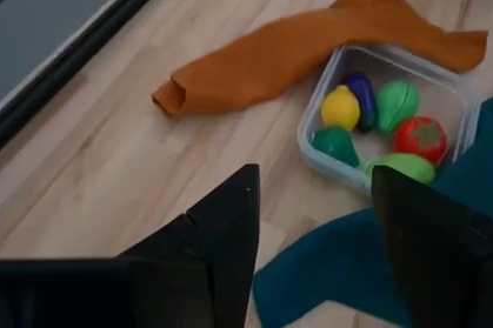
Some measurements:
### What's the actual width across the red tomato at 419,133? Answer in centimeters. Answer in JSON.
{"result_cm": 5.5}

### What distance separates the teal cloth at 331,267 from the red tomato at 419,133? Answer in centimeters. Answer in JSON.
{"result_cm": 16.8}

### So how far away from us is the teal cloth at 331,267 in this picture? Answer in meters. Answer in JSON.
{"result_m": 0.360}

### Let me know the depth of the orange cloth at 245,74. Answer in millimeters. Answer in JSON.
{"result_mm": 457}

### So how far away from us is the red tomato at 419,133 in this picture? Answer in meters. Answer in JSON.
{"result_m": 0.409}

